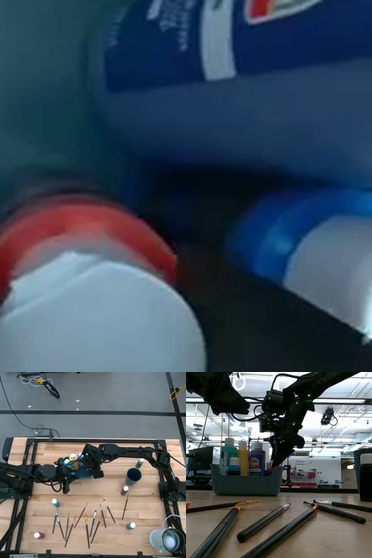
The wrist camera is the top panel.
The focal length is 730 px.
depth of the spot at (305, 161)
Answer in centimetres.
Around 11.8 cm

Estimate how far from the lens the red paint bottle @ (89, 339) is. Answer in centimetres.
Around 8.5 cm

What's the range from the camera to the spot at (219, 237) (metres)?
Around 0.139 m

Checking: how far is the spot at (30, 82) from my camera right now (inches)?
Around 7.1 in

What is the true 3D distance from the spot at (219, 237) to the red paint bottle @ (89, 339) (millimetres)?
Around 58 mm

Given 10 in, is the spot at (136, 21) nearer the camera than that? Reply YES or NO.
YES

